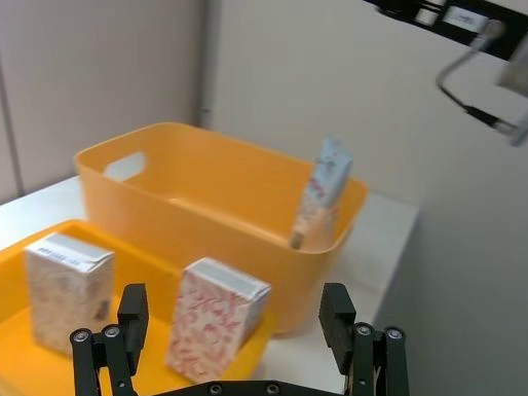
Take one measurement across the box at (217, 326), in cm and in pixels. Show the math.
Real size ≈ 6.1 cm
Edge pixels: (174, 307), (246, 339)
Apparent size = √((246 - 174)² + (339 - 307)²) = 79 px
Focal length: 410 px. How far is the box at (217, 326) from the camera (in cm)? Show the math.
Depth = focal length · real size / apparent size = 410 · 6.1 / 79 = 31.7 cm
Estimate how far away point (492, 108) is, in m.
0.518
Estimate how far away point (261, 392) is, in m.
0.127
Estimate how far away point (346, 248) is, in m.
0.539
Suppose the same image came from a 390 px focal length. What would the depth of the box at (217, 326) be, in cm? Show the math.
Depth = focal length · real size / apparent size = 390 · 6.1 / 79 = 30.1 cm
